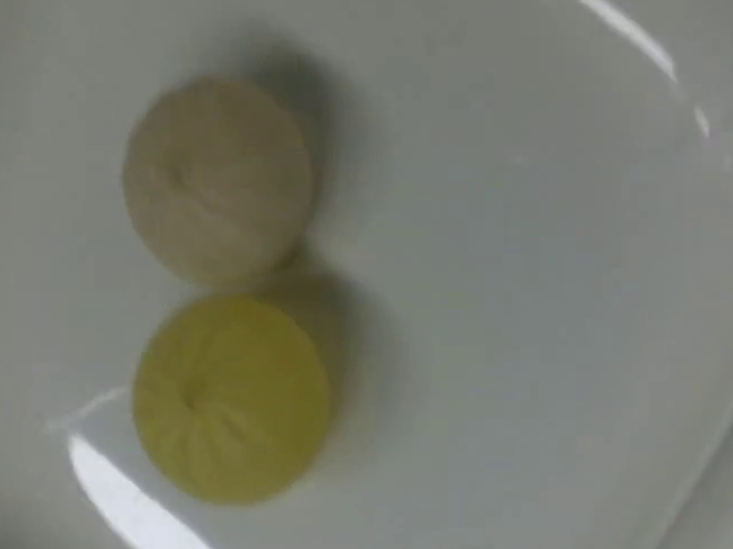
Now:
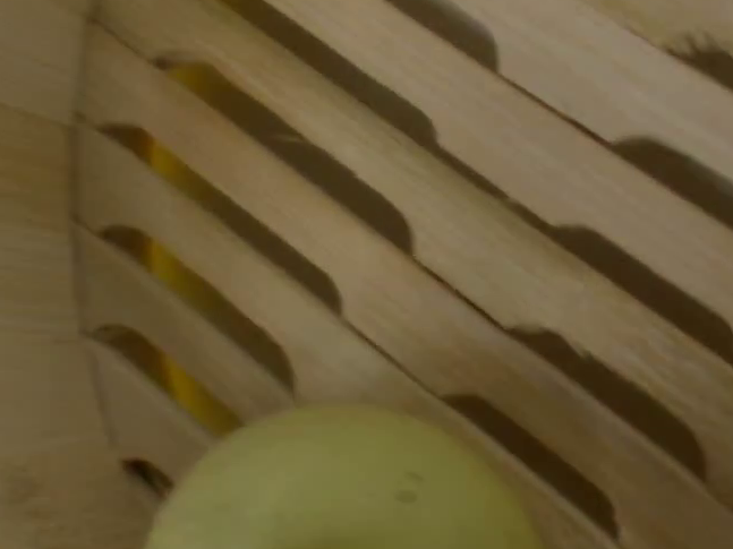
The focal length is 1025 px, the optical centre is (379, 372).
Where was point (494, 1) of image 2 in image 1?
out of view
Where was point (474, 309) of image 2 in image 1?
out of view
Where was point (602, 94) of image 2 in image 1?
out of view
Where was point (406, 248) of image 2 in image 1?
out of view
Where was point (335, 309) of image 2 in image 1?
out of view
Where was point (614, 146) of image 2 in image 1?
out of view
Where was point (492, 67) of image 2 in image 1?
out of view
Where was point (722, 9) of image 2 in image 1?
out of view
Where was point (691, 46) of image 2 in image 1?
out of view
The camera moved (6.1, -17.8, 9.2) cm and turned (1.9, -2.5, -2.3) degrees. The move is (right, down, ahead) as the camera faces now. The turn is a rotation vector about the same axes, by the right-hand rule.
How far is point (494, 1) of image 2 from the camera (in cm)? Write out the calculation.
In image 1: out of view, so can't triangulate
Depth by eye ~ 14.6 cm
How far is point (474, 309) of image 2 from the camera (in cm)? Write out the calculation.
In image 1: out of view, so can't triangulate
Depth by eye ~ 14.8 cm
